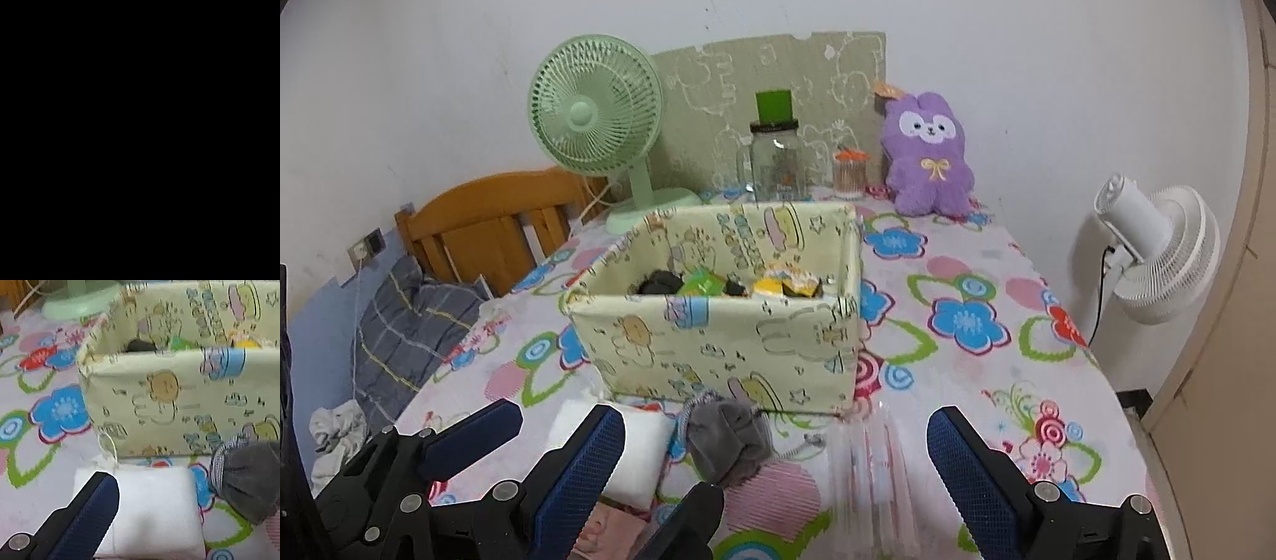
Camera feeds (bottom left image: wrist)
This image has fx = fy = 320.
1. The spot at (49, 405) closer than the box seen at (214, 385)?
No
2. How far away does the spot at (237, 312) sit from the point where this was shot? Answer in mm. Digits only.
309
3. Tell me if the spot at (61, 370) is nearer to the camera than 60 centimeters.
Yes
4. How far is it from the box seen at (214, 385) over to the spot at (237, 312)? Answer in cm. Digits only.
15.0
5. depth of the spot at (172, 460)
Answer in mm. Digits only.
259
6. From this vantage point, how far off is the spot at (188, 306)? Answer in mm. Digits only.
315
